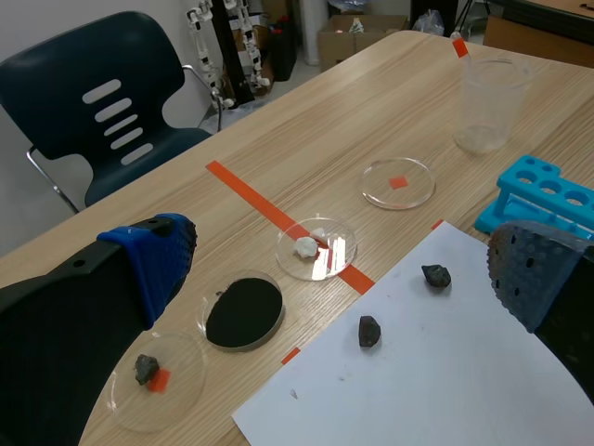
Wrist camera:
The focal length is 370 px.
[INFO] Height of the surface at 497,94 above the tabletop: 3.5 inches
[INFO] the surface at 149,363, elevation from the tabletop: 0.7 inches
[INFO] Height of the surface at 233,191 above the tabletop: 0.0 inches
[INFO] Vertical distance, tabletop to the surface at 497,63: 3.5 inches
